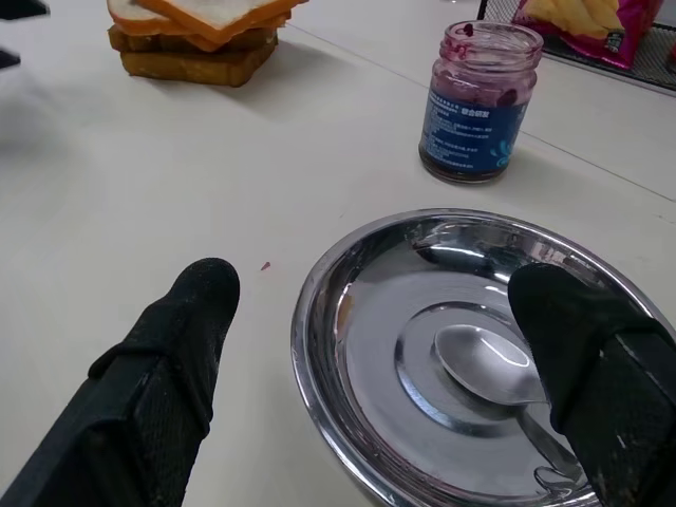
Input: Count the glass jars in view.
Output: There is one glass jar.
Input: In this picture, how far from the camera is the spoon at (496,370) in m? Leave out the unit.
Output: 0.159
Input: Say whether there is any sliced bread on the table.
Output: Yes, near the top left.
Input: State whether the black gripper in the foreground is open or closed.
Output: The gripper is open, with its two fingers spread apart.
